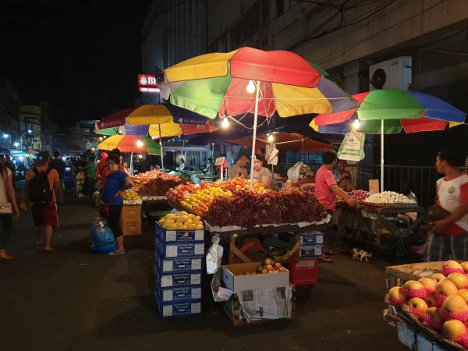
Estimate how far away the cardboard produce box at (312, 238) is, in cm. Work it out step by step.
Edge pixels: (300, 238), (323, 237)
True span ~ 34.8 cm
Apparent span = sqrt((323 - 300)**2 + (238 - 237)**2) = 23 px
Focal length ~ 360 px
Distance = focal length * true span / apparent span = 360 * 34.8 / 23 = 544.7 cm
